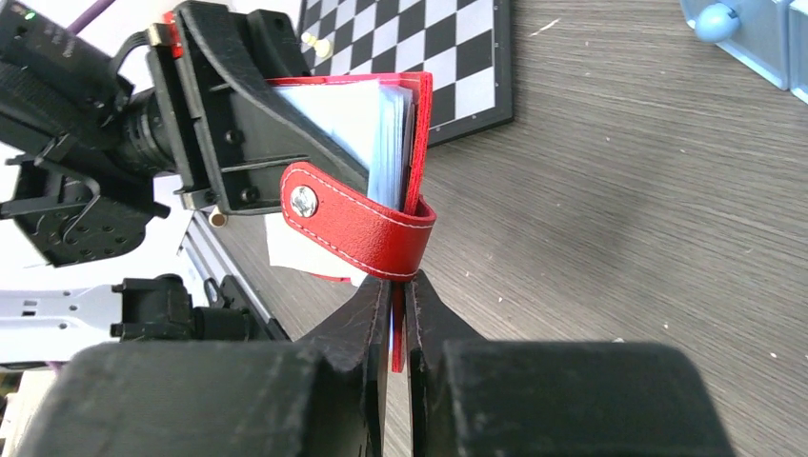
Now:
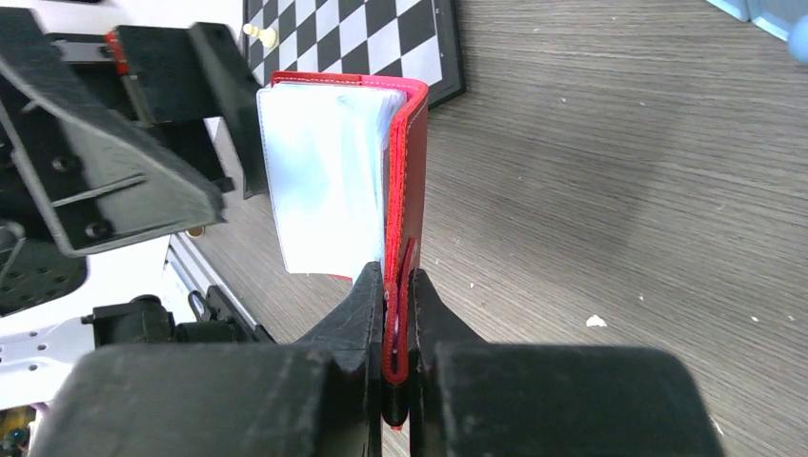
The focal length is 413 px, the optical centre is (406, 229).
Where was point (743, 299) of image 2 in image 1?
[764, 336]
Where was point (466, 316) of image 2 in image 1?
[491, 328]
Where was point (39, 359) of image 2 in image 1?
[69, 319]
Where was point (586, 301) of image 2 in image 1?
[612, 324]
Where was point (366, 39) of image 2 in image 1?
[422, 61]
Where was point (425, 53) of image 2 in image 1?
[480, 81]
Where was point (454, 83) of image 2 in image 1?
[506, 111]
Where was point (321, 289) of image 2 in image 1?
[344, 290]
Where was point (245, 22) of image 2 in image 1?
[300, 30]
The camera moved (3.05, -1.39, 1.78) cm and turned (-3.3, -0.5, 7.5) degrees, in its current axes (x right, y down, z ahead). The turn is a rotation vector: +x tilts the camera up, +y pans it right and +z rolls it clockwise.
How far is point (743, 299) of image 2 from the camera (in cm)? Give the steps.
Same point in image 1: (764, 336)
Lens distortion: small
Without the rotation = (764, 336) rotated by (3.3, 0.5, -7.5) degrees = (776, 264)
Parallax in y = 264 - 299 = -35 px
Pixels from centre = 264 - 229 = 35 px
Depth = (focal length * move down - pixels from centre * move ahead) / parallax = (413 * (-1.39) - 35 * 1.78) / (-35) = (-574.07 - 62.3) / (-35) = -636.37 / (-35) = 18.2 cm
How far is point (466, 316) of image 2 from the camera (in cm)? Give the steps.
Same point in image 1: (491, 328)
Lens distortion: small
Without the rotation = (491, 328) rotated by (3.3, 0.5, -7.5) degrees = (504, 291)
Parallax in x = 504 - 466 = 38 px
Pixels from centre = 504 - 406 = 98 px
Depth = (focal length * move right - pixels from centre * move ahead) / parallax = (413 * 3.05 - 98 * 1.78) / 38 = (1259.65 - 174.44) / 38 = 1085.21 / 38 = 28.6 cm
